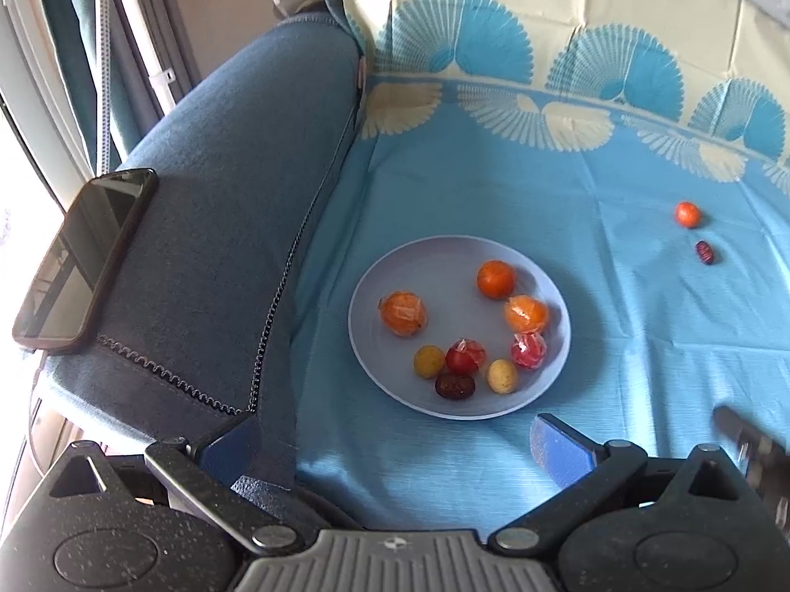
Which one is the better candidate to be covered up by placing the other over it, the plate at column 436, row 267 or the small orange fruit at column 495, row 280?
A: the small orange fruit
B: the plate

A

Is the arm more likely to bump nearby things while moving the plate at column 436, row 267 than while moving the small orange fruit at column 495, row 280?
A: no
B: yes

B

